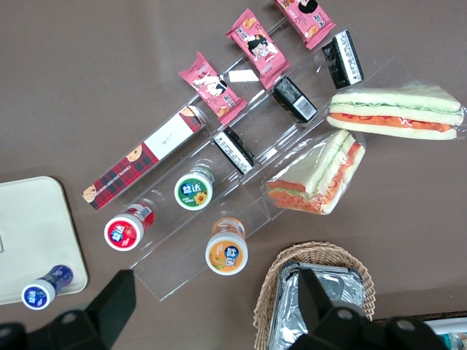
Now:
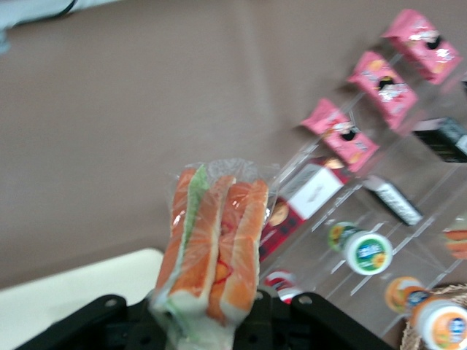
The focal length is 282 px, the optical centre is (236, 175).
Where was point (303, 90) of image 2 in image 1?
[195, 44]
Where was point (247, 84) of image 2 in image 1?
[142, 33]
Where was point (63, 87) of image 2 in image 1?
out of view
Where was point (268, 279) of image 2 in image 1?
[128, 209]
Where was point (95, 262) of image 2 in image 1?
[2, 183]
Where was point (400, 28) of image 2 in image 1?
out of view
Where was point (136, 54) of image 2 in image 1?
out of view
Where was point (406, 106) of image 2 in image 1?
[274, 66]
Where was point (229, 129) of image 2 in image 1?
[123, 74]
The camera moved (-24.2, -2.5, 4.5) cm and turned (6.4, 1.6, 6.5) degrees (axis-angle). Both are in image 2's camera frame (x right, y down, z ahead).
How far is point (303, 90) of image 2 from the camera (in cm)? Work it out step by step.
In image 1: (195, 44)
Lens distortion: small
With the camera's turn undone = (195, 44) rotated by (-6.4, -1.6, -6.5) degrees = (177, 86)
Parallax in x = 177 − 303 = -126 px
Pixels from centre = 177 − 236 = -59 px
Depth = (focal length × move right − pixels from centre × move ahead) ÷ parallax = (282 × (-24.2) − (-59) × 4.5) ÷ (-126) = (-6824.4 − (-265.5)) ÷ (-126) = -6558.9 ÷ (-126) = 52.1 cm
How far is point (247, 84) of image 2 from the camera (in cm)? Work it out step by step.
In image 1: (142, 33)
Lens distortion: small
With the camera's turn undone = (142, 33) rotated by (-6.4, -1.6, -6.5) degrees = (124, 81)
Parallax in x = 124 − 247 = -123 px
Pixels from centre = 124 − 236 = -112 px
Depth = (focal length × move right − pixels from centre × move ahead) ÷ parallax = (282 × (-24.2) − (-112) × 4.5) ÷ (-123) = (-6824.4 − (-504)) ÷ (-123) = -6320.4 ÷ (-123) = 51.4 cm
